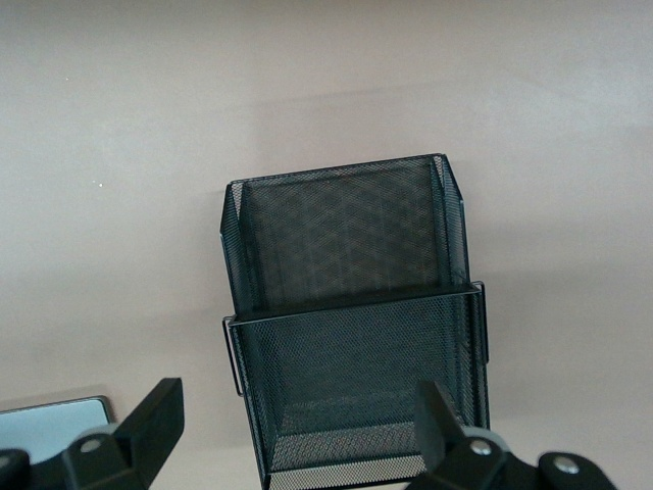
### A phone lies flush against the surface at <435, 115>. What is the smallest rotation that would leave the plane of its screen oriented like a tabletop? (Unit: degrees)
approx. 0°

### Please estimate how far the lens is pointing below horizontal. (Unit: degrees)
approx. 80°

